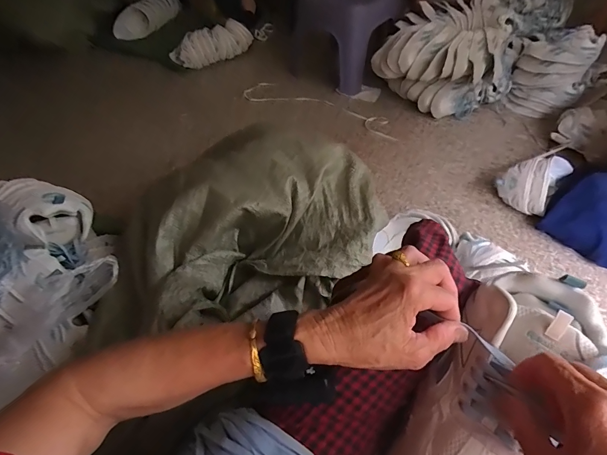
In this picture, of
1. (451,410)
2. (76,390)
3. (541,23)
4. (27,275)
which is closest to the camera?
(76,390)

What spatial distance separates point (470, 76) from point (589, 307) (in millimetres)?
1118

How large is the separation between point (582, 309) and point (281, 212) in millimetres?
499

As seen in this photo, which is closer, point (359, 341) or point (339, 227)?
point (359, 341)

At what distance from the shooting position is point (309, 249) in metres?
0.73

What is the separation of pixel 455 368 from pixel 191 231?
527 mm

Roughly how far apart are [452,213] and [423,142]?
0.34 metres

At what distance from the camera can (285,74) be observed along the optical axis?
4.902ft

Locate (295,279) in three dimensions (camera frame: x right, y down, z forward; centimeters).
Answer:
(-1.6, 10.3, 67.2)

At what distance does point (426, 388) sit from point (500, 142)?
1.16 m

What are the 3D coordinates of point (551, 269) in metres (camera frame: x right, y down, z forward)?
(0.646, 0.109, 0.881)

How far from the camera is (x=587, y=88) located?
1.21m

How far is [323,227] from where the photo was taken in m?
0.76

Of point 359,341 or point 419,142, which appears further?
point 419,142

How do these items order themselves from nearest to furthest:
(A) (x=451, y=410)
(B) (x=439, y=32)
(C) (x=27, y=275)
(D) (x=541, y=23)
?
(A) (x=451, y=410)
(C) (x=27, y=275)
(B) (x=439, y=32)
(D) (x=541, y=23)

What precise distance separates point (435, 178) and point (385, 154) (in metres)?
0.20

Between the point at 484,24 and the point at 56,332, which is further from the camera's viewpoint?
the point at 484,24

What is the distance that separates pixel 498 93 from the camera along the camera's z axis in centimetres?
131.8

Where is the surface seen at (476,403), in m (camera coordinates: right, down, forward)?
(0.149, 0.151, 0.290)

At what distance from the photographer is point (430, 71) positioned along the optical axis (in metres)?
1.19

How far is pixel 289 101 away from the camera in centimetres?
144.4

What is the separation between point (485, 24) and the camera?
1229 millimetres

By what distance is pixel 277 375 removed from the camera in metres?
0.29
